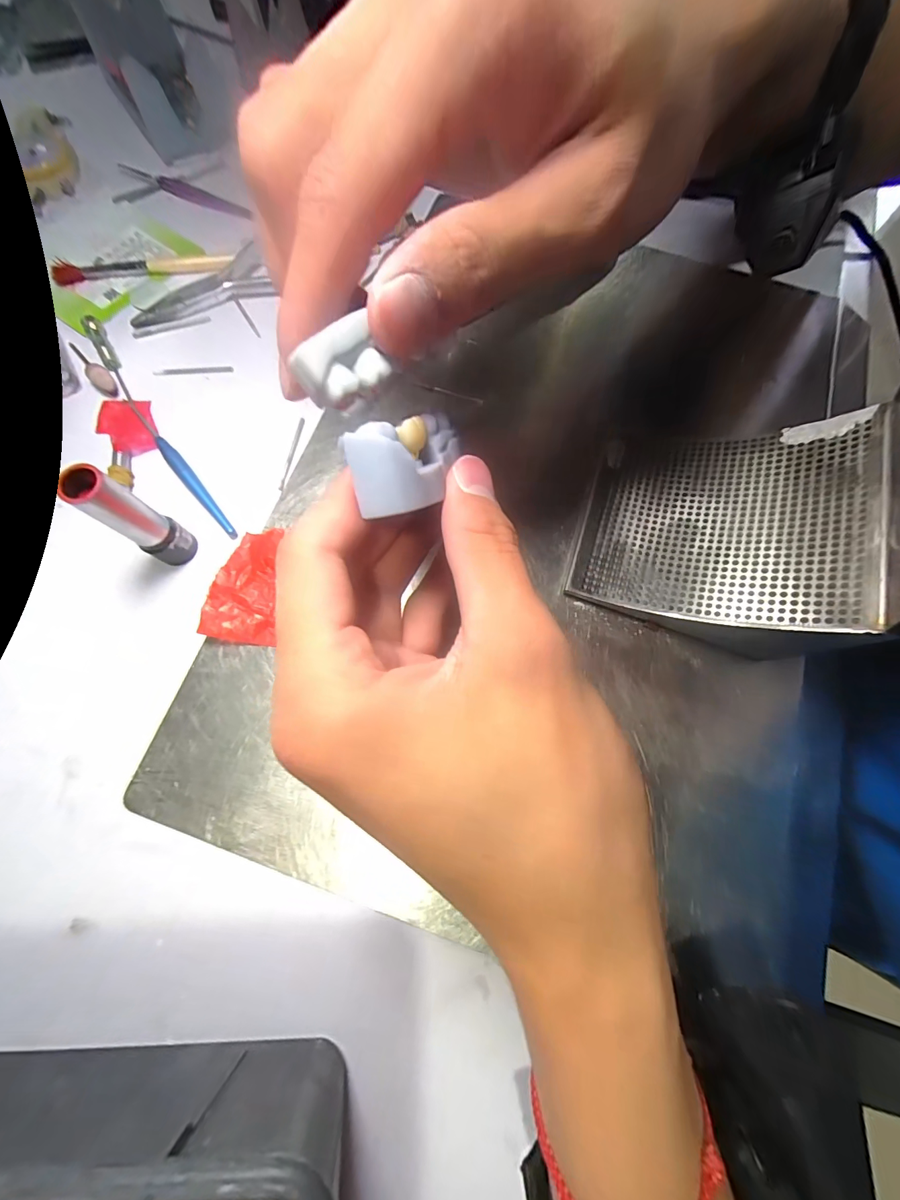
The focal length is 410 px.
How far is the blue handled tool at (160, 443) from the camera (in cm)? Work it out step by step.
Edges: (84, 316), (230, 537)
Actual span across the view: about 14.3 cm
Span in pixels = sqrt((230 - 84)^2 + (537 - 316)^2) = 265 px
Depth = focal length * actual span / span in pixels = 410 * 14.3 / 265 = 22.1 cm
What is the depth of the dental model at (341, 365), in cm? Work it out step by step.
Edges: (301, 387), (375, 345)
Actual span across the view: about 2.3 cm
Span in pixels = sqrt((375 - 301)^2 + (387 - 345)^2) = 85 px
Depth = focal length * actual span / span in pixels = 410 * 2.3 / 85 = 11.1 cm
